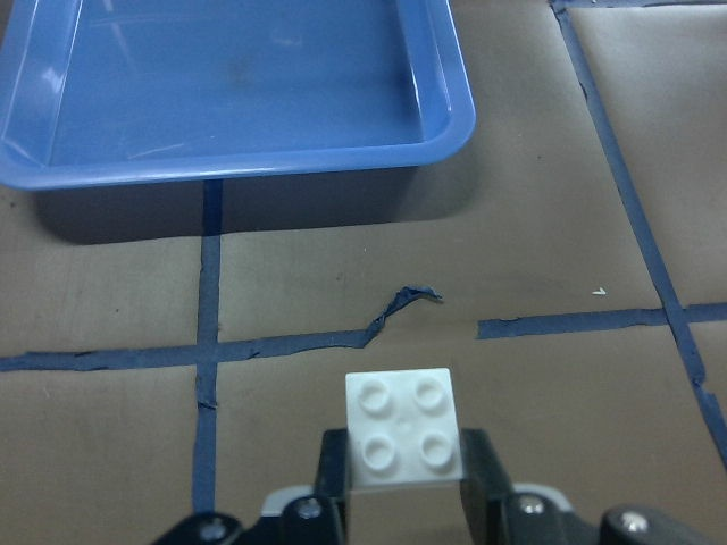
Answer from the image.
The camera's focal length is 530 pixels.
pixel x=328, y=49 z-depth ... 34.8 cm
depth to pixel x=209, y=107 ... 32.3 cm
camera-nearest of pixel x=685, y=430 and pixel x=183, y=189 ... pixel x=685, y=430
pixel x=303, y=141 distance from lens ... 31.5 cm
